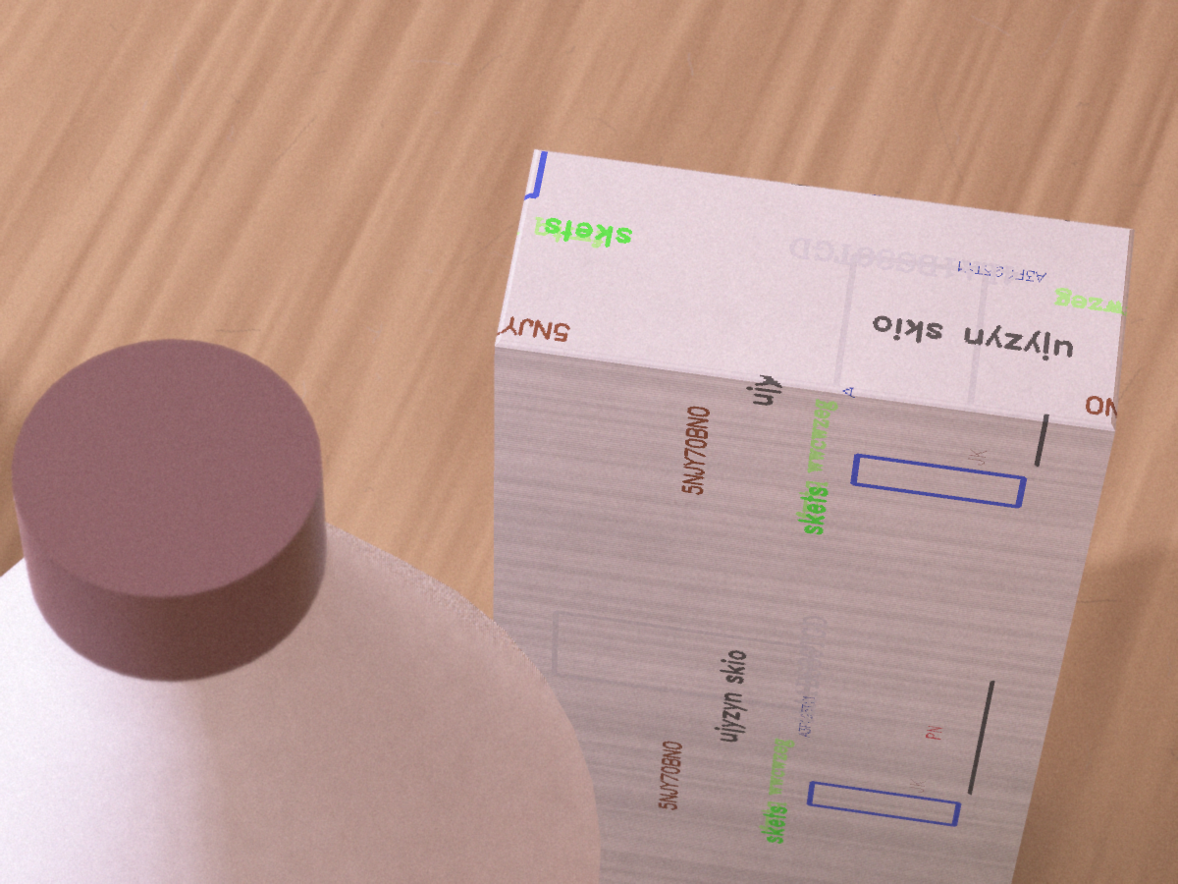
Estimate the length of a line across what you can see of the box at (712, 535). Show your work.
Actual size: about 8.9 cm
Opposite edges: (494, 506), (1079, 584)
Size in pixels = sqrt((1079 - 494)^2 + (584 - 506)^2) = 590 px
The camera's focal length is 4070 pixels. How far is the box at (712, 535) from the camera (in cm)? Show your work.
Distance = focal length * actual size / size in pixels = 4070 * 8.9 / 590 = 61.4 cm
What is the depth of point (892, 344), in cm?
58.5
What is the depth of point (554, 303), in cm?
58.7
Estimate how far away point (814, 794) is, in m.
0.68
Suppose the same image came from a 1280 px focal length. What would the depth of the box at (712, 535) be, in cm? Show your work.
Distance = focal length * actual size / size in pixels = 1280 * 8.9 / 590 = 19.3 cm
